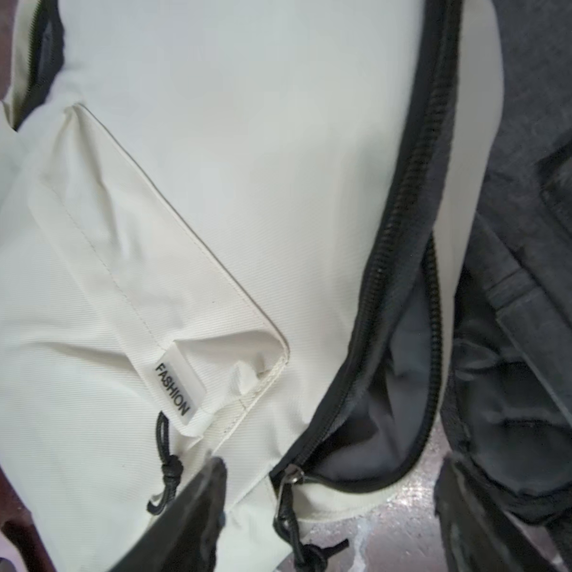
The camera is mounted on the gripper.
Q1. Is the tag beyond where the jaws end up after a 4 cm advance along their pointing direction? (Y/N)
A1. Y

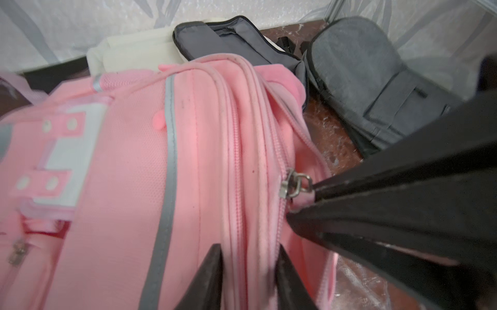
Q2. Is the pink backpack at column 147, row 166 beyond where the jaws end up after a 4 cm advance along their pointing direction? (Y/N)
A2. Y

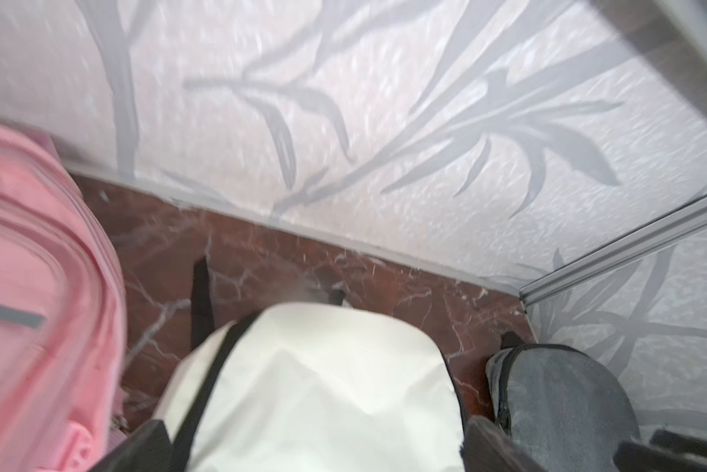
Q3. Is the zipper at column 501, row 398 beyond where the jaws end up after a 50 cm advance along their pointing direction? (Y/N)
A3. N

